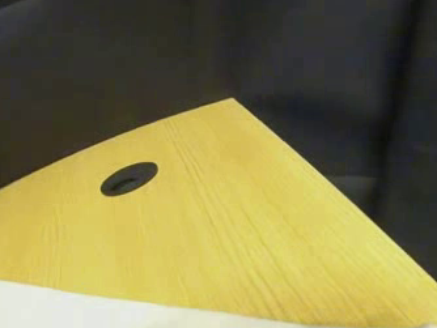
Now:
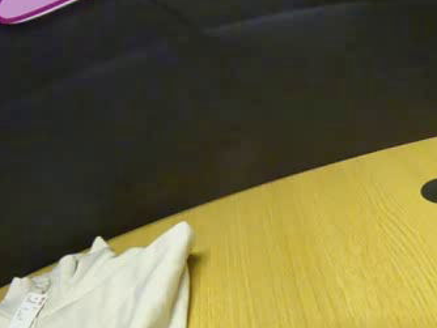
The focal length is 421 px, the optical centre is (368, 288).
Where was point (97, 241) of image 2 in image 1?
out of view
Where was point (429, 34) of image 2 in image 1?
[129, 8]
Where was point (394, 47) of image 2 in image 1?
[89, 30]
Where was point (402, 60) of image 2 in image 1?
[100, 42]
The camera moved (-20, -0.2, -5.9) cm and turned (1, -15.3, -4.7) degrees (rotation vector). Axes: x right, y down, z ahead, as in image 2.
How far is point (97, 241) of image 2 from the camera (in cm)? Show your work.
Same point in image 1: out of view, so can't triangulate
Depth by eye ≈ 44.8 cm
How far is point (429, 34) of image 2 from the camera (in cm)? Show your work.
Same point in image 1: (129, 8)
Lens distortion: too large to triangulate
Depth by eye ≈ 39.4 cm
